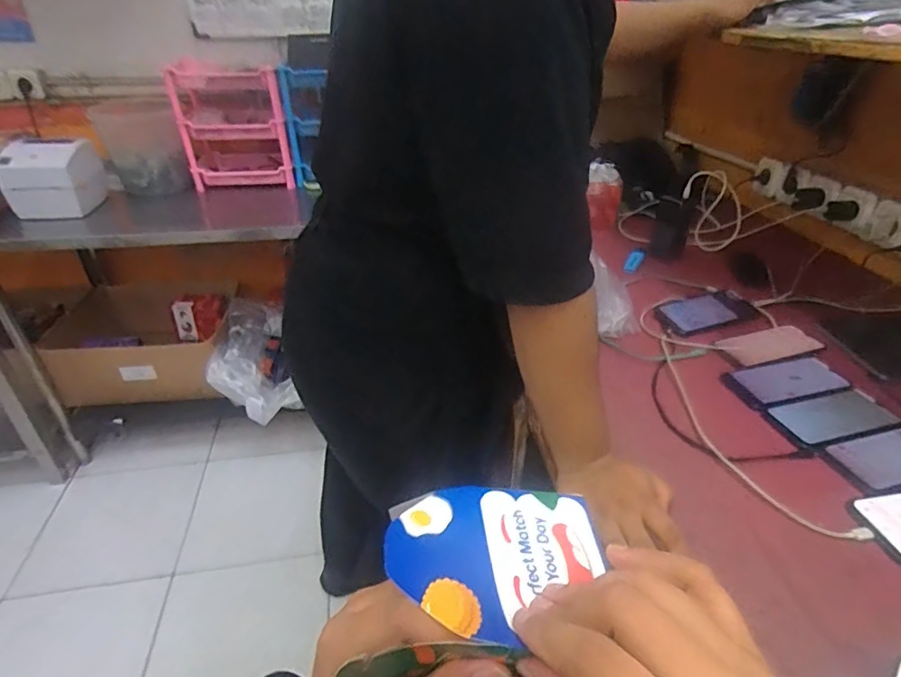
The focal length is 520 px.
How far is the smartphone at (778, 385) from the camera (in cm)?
73.3
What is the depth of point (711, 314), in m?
0.892
